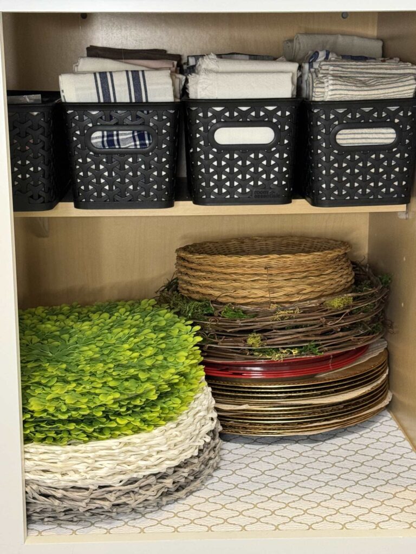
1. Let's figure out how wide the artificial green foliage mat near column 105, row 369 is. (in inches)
11.3 in
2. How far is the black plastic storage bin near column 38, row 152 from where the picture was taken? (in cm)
170.6 cm
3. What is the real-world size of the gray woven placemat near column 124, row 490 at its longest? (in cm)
30.2 cm
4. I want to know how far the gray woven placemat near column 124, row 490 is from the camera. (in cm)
169.2 cm
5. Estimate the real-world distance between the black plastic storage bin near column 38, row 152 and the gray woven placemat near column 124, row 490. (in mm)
544 mm
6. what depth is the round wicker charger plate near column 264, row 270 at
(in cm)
189.3 cm
